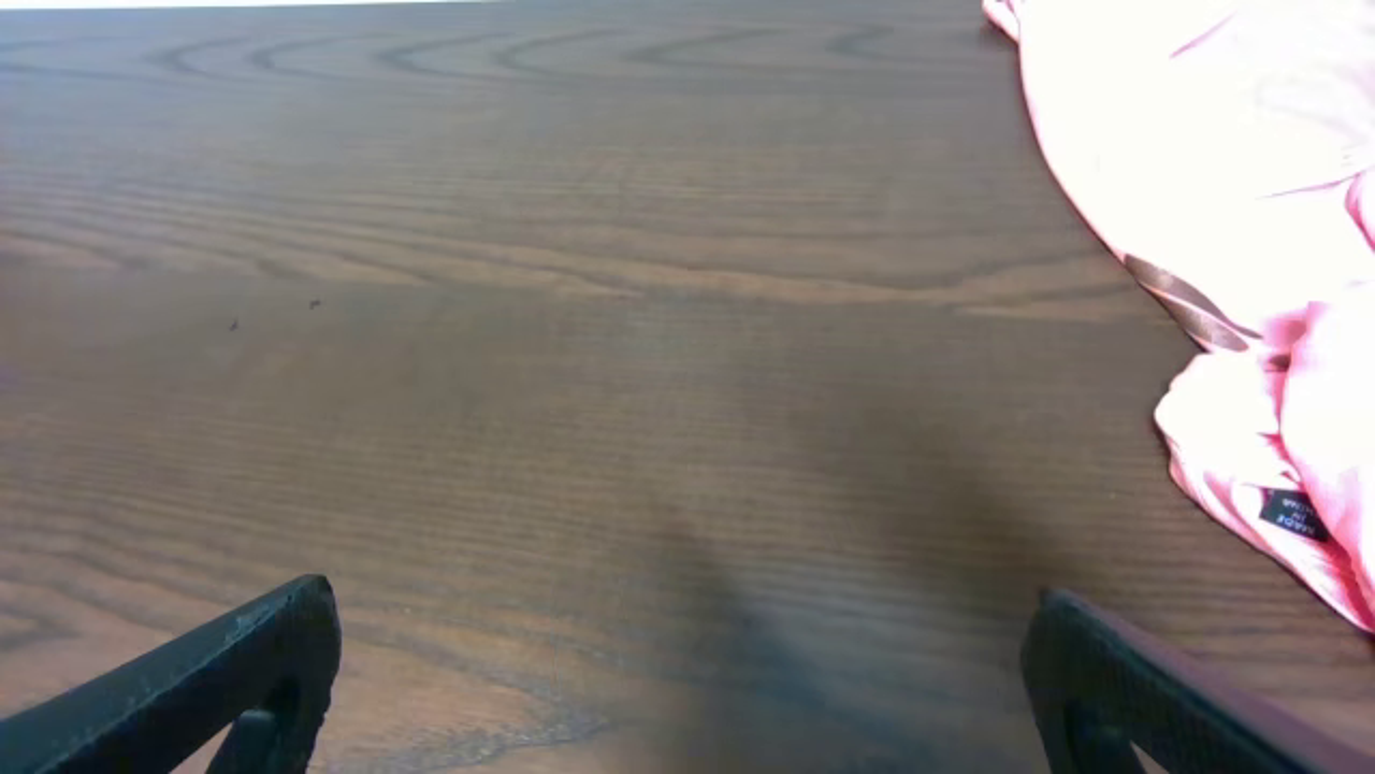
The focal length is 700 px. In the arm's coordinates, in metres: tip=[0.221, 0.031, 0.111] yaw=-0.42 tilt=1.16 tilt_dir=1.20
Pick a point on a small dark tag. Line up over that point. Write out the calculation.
Small dark tag: pixel (1296, 510)
Going straight down, the gripper lands: below the image
Error right in the image ≈ 0.183 m
Error up in the image ≈ 0.082 m
Image right, in the arm's axes = (cos(yaw), sin(yaw)) = (cos(-0.42), sin(-0.42)) = (0.913, -0.408)
Image up, in the arm's axes = (-sin(yaw), cos(yaw)) = (0.408, 0.913)
Move = error right * image right + error up * image up = 0.183 * (0.913, -0.408) + 0.082 * (0.408, 0.913) = (0.201, 0.000) m
New position = tip + move = (0.221, 0.031) + (0.201, 0.000) = (0.422, 0.031) m
Distance to move = sqrt(0.201^2 + 0.000^2) = 0.201 m
Already lined up (within 0.02 m)? 0.201 >= 0.02, so no
